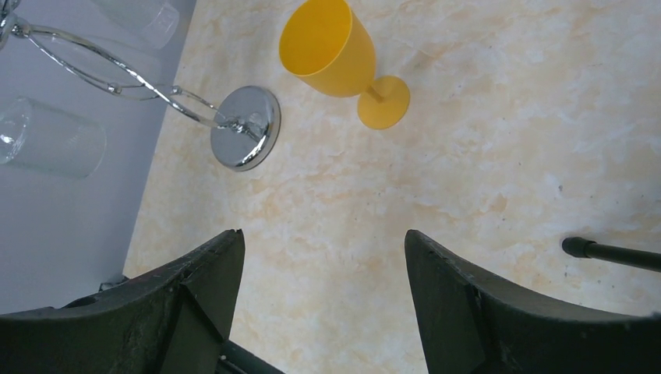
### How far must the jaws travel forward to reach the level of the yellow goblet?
26.9cm

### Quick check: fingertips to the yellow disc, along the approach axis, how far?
28.3cm

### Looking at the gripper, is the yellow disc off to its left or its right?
right

